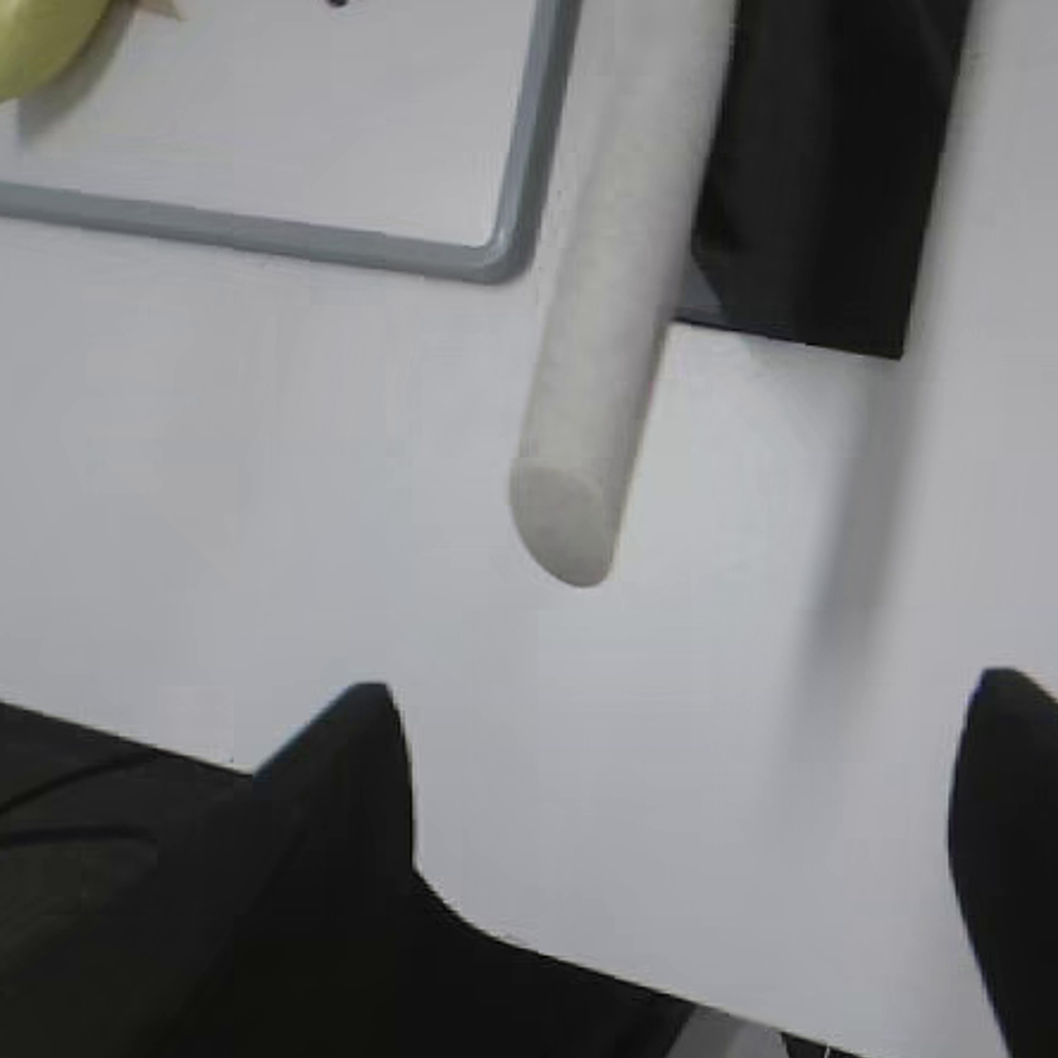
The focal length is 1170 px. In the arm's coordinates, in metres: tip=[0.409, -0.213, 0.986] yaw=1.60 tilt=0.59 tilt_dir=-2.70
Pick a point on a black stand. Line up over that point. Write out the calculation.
Black stand: at (820, 167)
Spot straight below the gripper: (865, 697)
Error right in the picture ≈ -0.007 m
Error up in the picture ≈ 0.141 m
Picture right, in the arm's axes = (cos(yaw), sin(yaw)) = (cos(1.60), sin(1.60)) = (-0.029, 1.000)
Picture up, in the arm's axes = (-sin(yaw), cos(yaw)) = (-1.000, -0.029)
Move = error right · picture right + error up · picture up = -0.007 · (-0.029, 1.000) + 0.141 · (-1.000, -0.029) = (-0.141, -0.011) m
New position = tip + move = (0.409, -0.213) + (-0.141, -0.011) = (0.268, -0.224) m
Length of the move = √((-0.141)² + (-0.011)²) = 0.141 m
Lined up to begin with (within 0.02 m)? 0.141 ≥ 0.02, so no
